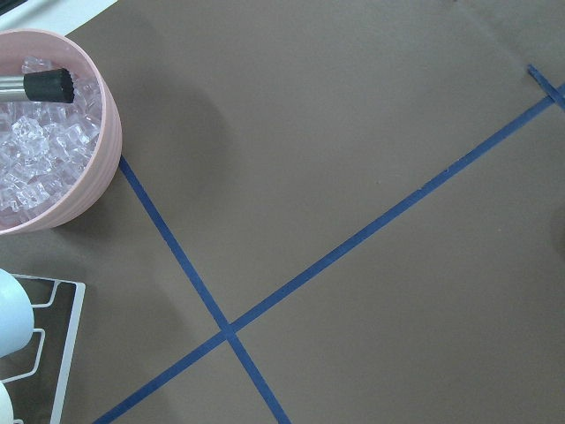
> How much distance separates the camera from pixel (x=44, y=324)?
About 15.3 inches.
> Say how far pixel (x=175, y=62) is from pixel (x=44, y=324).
Around 12.0 inches, point to point.
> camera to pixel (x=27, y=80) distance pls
It's roughly 15.0 inches from the lens.
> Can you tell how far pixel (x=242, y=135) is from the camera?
17.1 inches from the camera.
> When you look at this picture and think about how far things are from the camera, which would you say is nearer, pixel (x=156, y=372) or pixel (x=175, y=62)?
Pixel (x=156, y=372) is nearer.
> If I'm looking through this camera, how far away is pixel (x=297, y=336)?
Estimated at 15.2 inches.
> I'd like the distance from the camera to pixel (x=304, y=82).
Around 17.3 inches.
